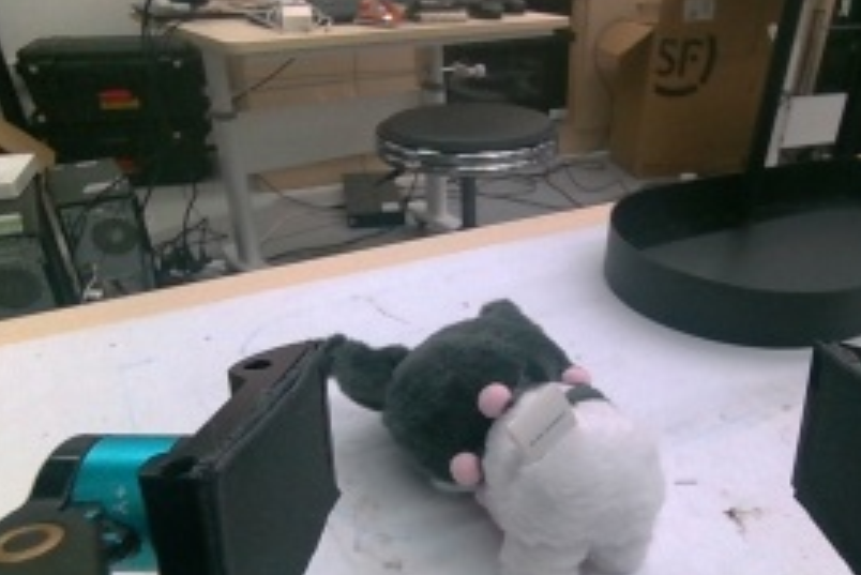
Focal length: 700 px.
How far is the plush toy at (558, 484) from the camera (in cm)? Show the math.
Actual size ≈ 9.7 cm
Edge pixels: (432, 337), (633, 571)
Apparent size = √((633 - 432)² + (571 - 337)²) = 308 px
Depth = focal length × actual size / apparent size = 700 × 9.7 / 308 = 22.0 cm
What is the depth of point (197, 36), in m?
1.25
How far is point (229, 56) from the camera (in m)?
1.19
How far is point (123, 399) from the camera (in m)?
0.29
